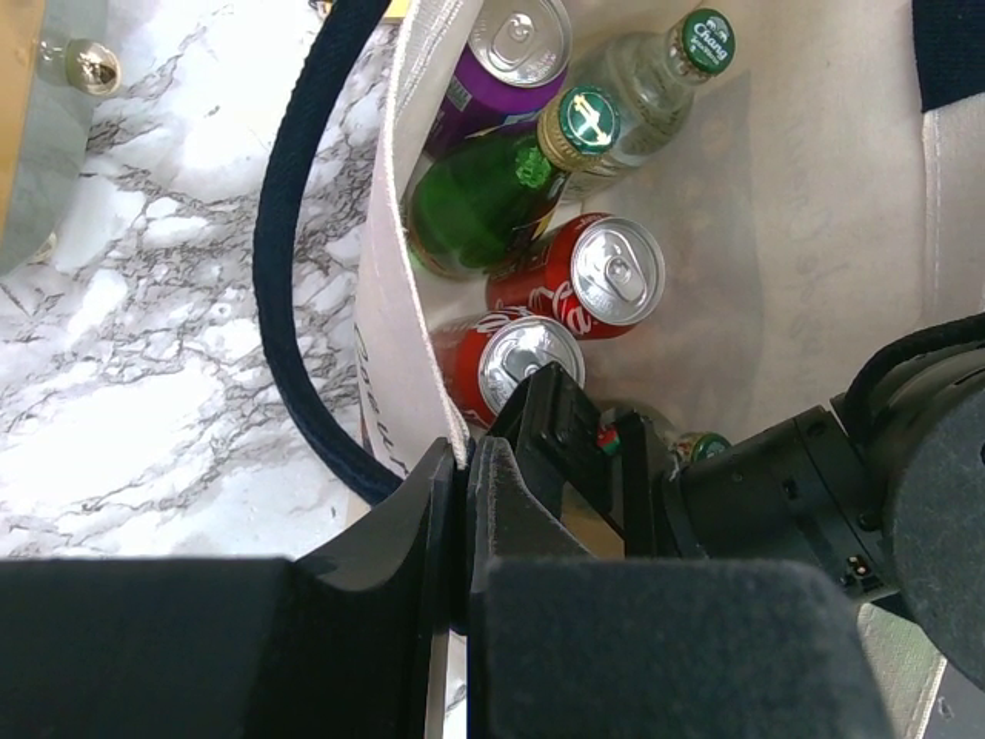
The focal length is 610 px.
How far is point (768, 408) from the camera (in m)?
0.299
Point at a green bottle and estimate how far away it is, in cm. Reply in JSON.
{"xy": [484, 200], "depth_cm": 27.2}
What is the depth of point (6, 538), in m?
0.310
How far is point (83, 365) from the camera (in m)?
0.320
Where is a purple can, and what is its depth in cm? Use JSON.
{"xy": [511, 68], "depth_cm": 28.2}
